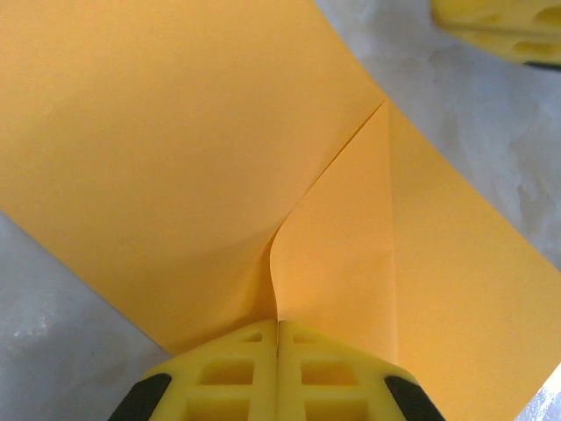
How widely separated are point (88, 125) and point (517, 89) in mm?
158

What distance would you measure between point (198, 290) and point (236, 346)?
0.019 m

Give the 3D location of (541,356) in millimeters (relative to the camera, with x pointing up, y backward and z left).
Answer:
(-58, -138, -108)

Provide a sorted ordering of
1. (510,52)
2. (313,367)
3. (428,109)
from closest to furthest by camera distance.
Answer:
(313,367) < (510,52) < (428,109)

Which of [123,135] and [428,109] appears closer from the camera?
[123,135]

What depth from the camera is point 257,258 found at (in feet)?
0.309

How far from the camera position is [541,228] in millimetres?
142

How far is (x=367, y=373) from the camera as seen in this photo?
2.55 inches

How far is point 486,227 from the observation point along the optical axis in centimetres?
12.9

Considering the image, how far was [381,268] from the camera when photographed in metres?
0.109

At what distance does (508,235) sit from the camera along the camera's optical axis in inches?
5.26

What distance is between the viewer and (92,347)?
0.079m

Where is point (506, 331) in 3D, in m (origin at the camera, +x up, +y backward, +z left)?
(-0.045, -0.130, -0.089)

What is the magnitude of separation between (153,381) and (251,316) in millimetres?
35

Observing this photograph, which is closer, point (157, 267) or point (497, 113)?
point (157, 267)

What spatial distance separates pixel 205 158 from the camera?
0.296 ft

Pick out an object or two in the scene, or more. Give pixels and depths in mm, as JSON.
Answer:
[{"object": "paper sheet", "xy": [175, 158], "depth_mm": 87}]

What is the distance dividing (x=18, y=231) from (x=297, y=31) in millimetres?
90
